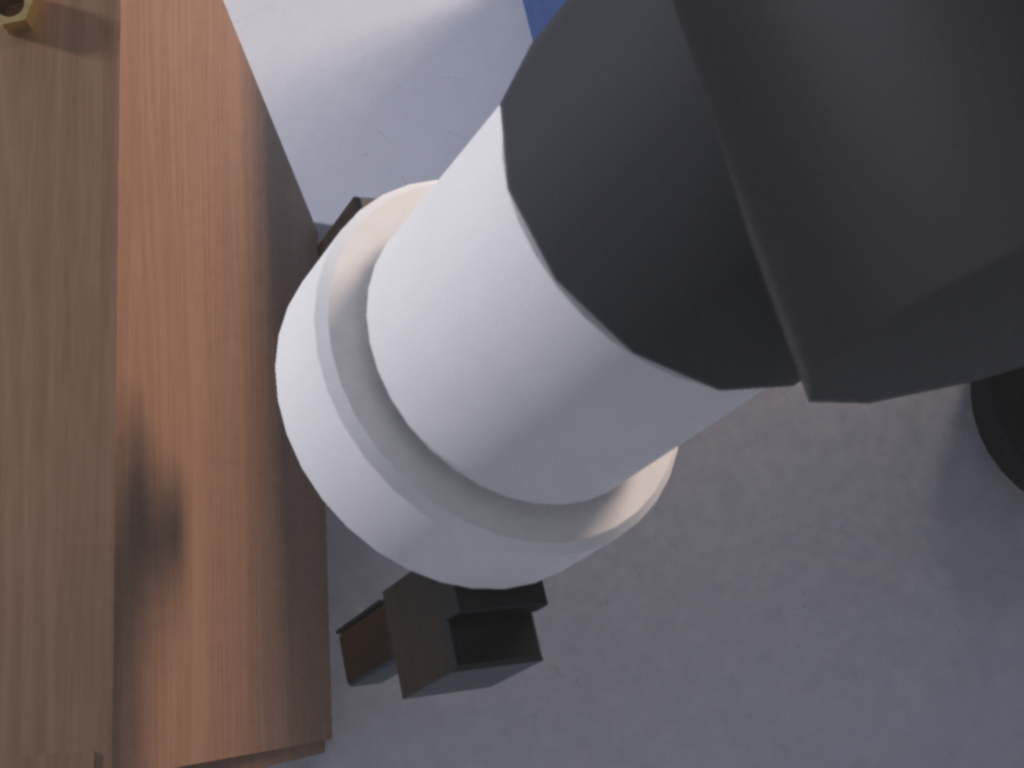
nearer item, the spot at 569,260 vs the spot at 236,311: the spot at 569,260
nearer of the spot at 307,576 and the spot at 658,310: the spot at 658,310
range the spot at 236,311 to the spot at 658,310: 0.27 meters
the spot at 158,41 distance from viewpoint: 0.34 meters
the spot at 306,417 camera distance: 0.24 meters
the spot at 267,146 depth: 0.51 meters
